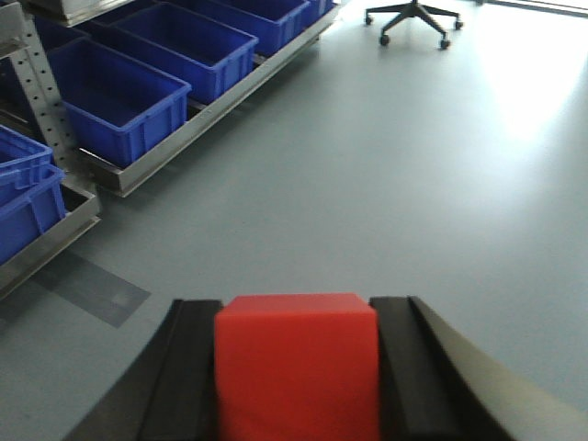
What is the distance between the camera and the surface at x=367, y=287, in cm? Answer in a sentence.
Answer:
In camera coordinates, the surface at x=367, y=287 has a depth of 134.0 centimetres.
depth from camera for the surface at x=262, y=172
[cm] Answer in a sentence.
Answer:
Along the camera's viewing axis, the surface at x=262, y=172 is 178.0 centimetres out.
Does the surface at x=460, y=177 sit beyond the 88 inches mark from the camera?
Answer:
no
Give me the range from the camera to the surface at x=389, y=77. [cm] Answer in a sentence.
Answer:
The camera sees the surface at x=389, y=77 at a depth of 241.4 centimetres.
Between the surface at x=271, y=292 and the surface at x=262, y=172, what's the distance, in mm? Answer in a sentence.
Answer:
A string stretched from the surface at x=271, y=292 to the surface at x=262, y=172 would measure 599 millimetres.
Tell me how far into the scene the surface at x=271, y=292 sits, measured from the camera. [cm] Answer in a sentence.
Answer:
The camera sees the surface at x=271, y=292 at a depth of 132.5 centimetres.
